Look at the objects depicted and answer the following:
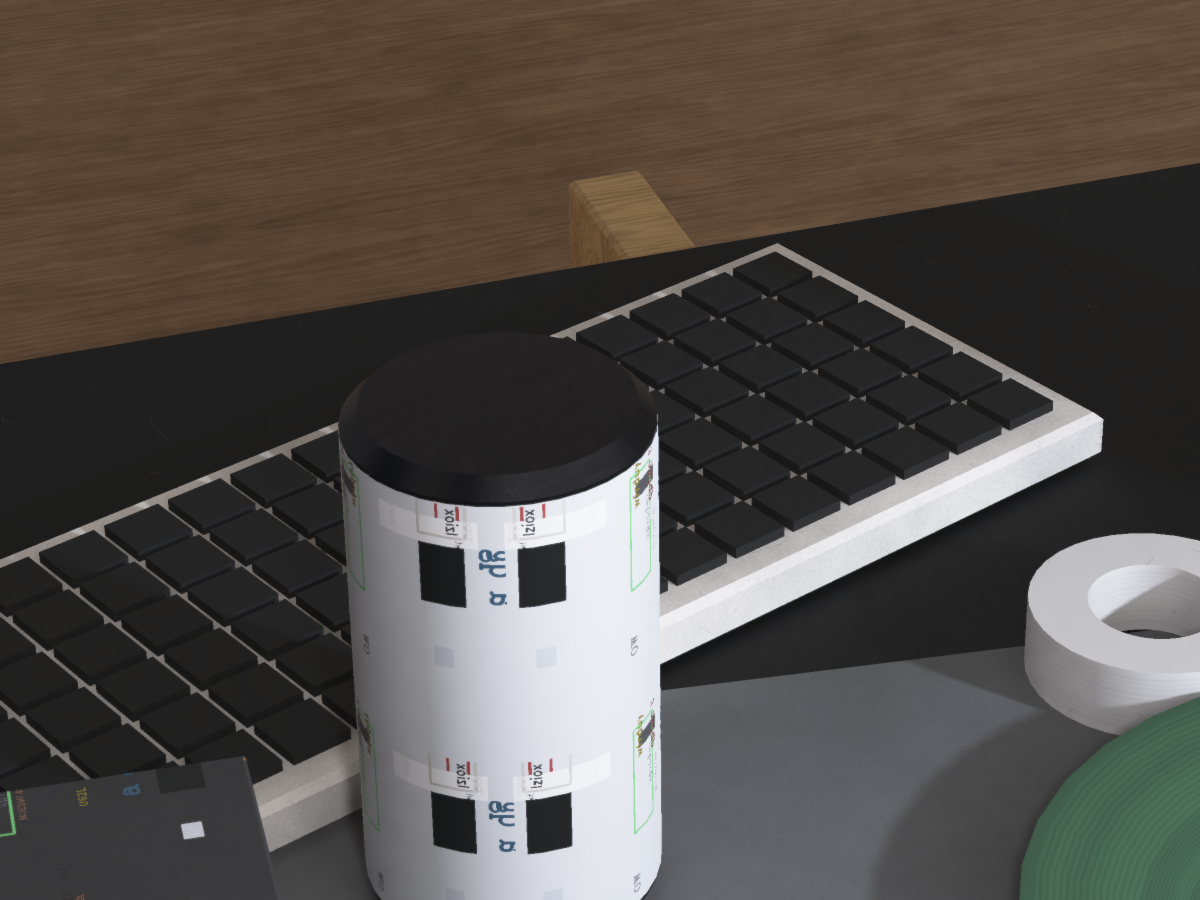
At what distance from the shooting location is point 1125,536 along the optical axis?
853 millimetres

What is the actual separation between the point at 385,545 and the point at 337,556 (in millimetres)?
158

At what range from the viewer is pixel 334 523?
87.1cm

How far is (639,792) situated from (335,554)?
0.146 metres

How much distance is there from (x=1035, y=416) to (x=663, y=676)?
138 mm

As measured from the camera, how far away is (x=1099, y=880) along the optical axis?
749 mm

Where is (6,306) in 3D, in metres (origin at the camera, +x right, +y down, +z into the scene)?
(-0.499, -0.121, 2.903)

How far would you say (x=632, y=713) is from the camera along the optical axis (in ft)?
2.391

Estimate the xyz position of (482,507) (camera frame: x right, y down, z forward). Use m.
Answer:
(-0.023, 0.011, 0.686)

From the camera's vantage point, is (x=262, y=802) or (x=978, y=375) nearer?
(x=262, y=802)

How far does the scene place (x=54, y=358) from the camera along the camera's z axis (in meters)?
0.979

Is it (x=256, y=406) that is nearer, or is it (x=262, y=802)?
(x=262, y=802)

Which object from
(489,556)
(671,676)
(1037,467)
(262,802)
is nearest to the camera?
(489,556)

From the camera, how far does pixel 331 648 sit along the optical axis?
82.1 cm

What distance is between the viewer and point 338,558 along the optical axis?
2.815 ft

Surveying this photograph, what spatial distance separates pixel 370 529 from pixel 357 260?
7.456 feet

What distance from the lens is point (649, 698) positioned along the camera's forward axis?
0.735 metres

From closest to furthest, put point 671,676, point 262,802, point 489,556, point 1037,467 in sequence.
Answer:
point 489,556, point 262,802, point 671,676, point 1037,467

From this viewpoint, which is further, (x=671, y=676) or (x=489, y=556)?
(x=671, y=676)

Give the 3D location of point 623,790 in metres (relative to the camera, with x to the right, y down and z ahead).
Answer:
(0.005, 0.073, 0.736)

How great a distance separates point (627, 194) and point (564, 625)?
1.889 metres

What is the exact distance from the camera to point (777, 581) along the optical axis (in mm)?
855

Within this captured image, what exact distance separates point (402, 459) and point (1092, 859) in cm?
18.2
